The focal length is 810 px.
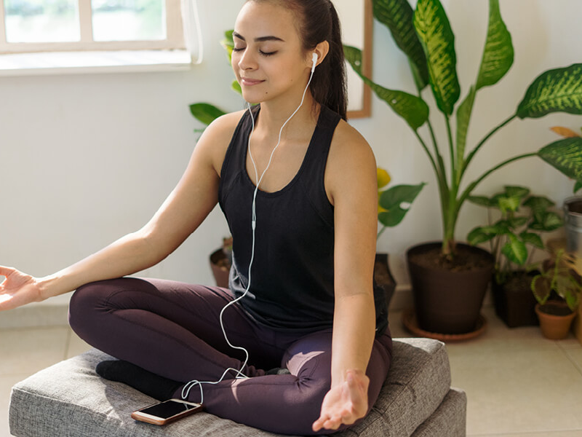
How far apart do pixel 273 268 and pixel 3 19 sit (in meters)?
1.44

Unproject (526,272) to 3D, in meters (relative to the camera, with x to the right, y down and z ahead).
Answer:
(0.82, 0.19, 2.84)

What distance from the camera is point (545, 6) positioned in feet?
8.71

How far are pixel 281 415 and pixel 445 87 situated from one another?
128 cm

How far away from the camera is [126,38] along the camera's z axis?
2.68 meters

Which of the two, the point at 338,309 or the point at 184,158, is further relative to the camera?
the point at 184,158

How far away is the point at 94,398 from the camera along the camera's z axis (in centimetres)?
162

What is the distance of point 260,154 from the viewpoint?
176cm

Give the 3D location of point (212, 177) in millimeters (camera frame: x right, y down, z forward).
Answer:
(-179, -94, 1839)

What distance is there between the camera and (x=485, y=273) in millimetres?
2619

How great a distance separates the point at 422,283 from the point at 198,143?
1126 mm

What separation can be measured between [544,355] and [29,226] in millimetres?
1746

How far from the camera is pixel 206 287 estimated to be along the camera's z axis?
1.90 metres

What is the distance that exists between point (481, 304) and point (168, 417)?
1442mm

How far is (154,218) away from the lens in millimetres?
1853

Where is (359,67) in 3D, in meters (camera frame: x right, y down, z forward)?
(0.20, -0.45, 2.42)

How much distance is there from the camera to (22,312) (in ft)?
9.12

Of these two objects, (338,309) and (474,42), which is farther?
(474,42)

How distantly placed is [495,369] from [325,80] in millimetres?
1228

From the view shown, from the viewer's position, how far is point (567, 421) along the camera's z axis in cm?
224

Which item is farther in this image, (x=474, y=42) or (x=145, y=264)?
(x=474, y=42)
